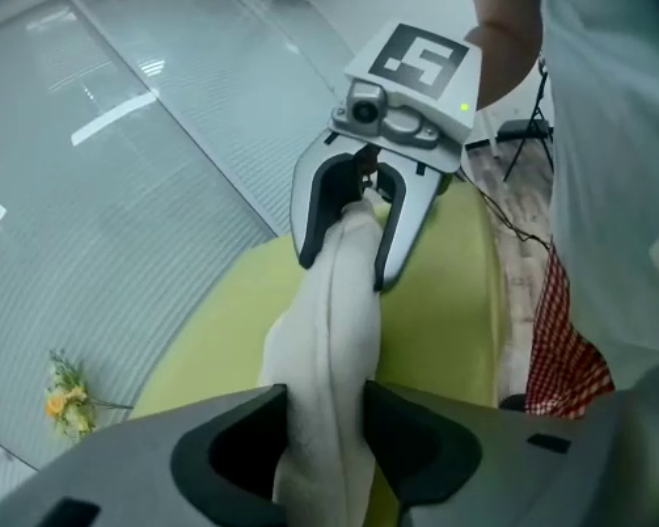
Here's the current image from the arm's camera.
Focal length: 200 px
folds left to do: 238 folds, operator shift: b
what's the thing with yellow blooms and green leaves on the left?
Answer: it's a small bunch of flowers.
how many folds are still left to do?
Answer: there are 238 folds left to do.
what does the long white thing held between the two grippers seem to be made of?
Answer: soft fabric
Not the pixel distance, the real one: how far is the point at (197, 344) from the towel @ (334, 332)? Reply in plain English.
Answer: It's about 349 mm.
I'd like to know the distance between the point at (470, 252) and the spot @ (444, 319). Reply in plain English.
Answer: approx 66 mm
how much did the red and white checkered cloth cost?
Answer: i can't tell what it cost from a photo.
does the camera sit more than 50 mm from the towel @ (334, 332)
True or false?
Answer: True.
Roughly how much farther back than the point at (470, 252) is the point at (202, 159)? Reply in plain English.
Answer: About 376 mm.
